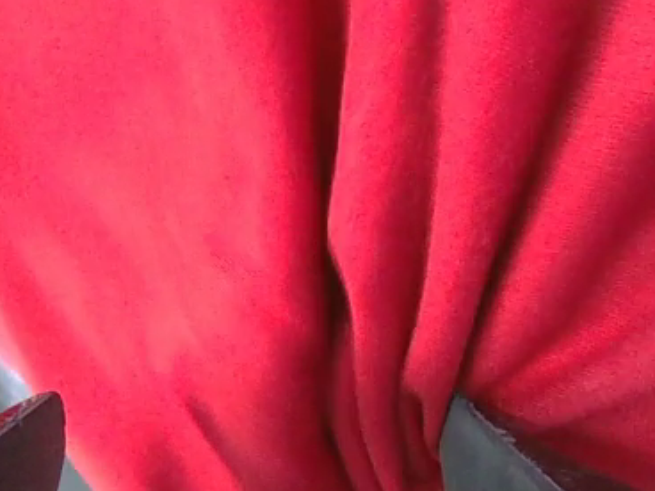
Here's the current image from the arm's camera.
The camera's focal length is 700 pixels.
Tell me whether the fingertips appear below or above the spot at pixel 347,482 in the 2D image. Above
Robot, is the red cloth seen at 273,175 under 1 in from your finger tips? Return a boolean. False
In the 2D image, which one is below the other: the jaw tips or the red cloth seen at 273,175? The jaw tips
